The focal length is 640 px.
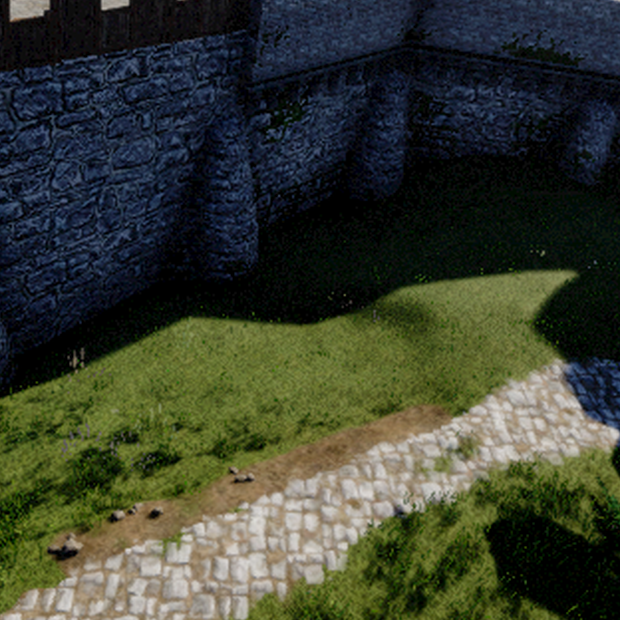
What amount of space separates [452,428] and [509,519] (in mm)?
2279

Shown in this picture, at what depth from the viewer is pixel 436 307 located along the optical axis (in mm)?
18980

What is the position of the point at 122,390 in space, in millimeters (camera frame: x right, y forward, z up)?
(-4601, 15582, -1860)

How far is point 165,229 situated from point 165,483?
8176 mm

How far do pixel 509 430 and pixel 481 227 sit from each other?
958 cm

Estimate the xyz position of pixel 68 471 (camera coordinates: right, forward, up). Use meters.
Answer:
(-4.86, 12.97, -3.15)

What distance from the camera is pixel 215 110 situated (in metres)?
17.2

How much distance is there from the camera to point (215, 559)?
1145cm

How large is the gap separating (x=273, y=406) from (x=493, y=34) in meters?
15.7

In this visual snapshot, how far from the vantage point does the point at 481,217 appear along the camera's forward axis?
76.2 feet

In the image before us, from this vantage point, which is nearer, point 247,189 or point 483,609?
point 483,609

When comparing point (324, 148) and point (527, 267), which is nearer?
point (527, 267)

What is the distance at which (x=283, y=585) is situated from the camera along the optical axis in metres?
11.4

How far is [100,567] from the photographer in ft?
36.0

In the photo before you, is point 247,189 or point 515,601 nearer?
point 515,601

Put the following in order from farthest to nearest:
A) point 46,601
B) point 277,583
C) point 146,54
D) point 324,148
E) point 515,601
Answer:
1. point 324,148
2. point 146,54
3. point 515,601
4. point 277,583
5. point 46,601

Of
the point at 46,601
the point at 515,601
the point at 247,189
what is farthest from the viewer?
the point at 247,189

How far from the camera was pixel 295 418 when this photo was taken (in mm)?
15336

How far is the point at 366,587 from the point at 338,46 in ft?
48.6

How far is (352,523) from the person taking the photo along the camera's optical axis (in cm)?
1250

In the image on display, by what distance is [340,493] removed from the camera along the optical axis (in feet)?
42.4

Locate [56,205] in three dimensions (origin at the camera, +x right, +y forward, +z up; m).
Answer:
(-6.19, 14.88, 2.58)

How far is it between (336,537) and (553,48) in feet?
62.6
